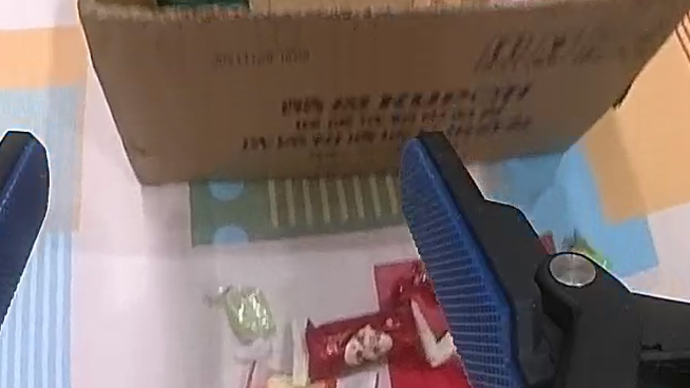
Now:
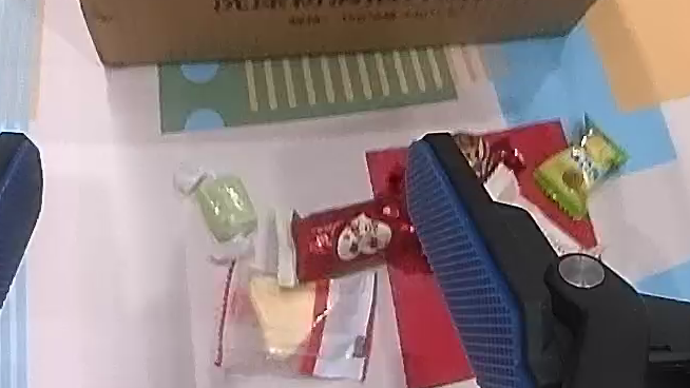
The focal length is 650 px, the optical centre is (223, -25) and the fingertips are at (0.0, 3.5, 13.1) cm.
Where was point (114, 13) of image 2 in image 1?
[151, 148]
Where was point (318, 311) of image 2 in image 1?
out of view
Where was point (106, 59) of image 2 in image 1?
[142, 178]
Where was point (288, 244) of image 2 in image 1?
[302, 348]
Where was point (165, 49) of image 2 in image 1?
[196, 173]
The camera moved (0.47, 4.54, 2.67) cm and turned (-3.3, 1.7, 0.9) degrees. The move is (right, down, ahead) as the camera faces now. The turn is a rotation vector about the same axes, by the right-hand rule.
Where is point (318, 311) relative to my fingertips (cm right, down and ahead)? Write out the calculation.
In image 1: out of view, so can't triangulate
Depth ~ 21.5 cm
Right of the camera ~ 3.5 cm
Down from the camera ~ 12.4 cm
From the fingertips = (right, down, depth) - fingertips = (3.5, 12.4, 21.5) - (0.0, 3.5, 13.1) = (3.5, 8.9, 8.4) cm
Between the fingers? no
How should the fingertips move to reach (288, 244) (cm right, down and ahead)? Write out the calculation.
In image 1: (302, 348)
Lens distortion: too large to triangulate
Depth ~ 23.3 cm
Right of the camera ~ 2.5 cm
Down from the camera ~ 10.3 cm
From the fingertips = (right, down, depth) - fingertips = (2.5, 10.3, 23.3) - (0.0, 3.5, 13.1) = (2.5, 6.8, 10.2) cm
Between the fingers? no
